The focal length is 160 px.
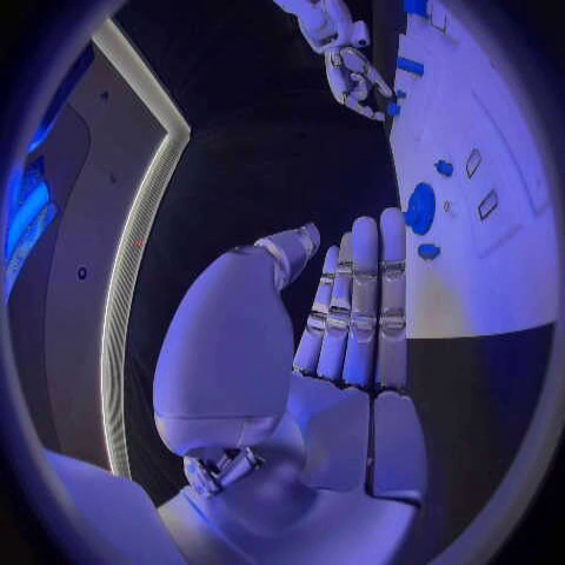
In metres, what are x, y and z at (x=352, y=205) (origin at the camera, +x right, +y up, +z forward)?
(0.272, 0.248, 0.584)

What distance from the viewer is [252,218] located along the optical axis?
690mm

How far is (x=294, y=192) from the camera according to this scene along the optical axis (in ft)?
2.106

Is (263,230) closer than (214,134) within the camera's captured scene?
Yes

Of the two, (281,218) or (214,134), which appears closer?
(281,218)

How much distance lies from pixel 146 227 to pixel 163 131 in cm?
69.5

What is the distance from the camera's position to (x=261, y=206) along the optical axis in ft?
2.250

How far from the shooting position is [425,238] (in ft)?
0.575

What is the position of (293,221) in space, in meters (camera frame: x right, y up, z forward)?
(0.035, 0.192, 0.622)

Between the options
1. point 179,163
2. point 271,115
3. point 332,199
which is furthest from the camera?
point 179,163

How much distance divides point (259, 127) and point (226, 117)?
0.434 m

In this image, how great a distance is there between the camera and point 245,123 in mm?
853

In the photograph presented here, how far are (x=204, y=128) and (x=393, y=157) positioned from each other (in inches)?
57.23

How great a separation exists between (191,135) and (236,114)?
52.4cm

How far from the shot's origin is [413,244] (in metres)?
0.210

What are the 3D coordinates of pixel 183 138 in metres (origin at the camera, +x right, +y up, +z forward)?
(-0.924, 1.047, 1.059)

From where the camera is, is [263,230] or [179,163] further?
[179,163]

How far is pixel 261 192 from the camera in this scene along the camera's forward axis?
0.699m

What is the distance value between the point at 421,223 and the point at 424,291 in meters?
0.079

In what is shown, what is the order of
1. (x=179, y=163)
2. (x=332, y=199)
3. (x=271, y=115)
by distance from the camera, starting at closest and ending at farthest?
(x=332, y=199) < (x=271, y=115) < (x=179, y=163)

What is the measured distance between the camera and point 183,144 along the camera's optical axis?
107.3 centimetres

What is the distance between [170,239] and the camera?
0.874 meters

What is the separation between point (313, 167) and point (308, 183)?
7.0 centimetres
